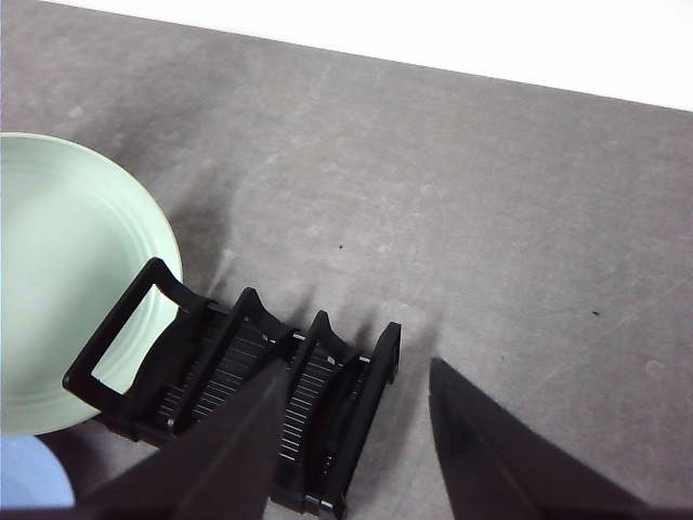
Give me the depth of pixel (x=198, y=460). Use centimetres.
The camera is 7.7 centimetres from pixel (x=198, y=460).
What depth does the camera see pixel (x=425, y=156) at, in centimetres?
Estimated at 51.0 centimetres.
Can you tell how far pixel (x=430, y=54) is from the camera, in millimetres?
Somewhere near 592 millimetres.
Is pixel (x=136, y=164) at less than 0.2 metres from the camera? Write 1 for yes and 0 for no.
0
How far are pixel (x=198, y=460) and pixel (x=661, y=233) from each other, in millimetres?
My estimate is 475 millimetres.
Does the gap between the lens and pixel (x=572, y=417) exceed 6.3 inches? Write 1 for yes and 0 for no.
1
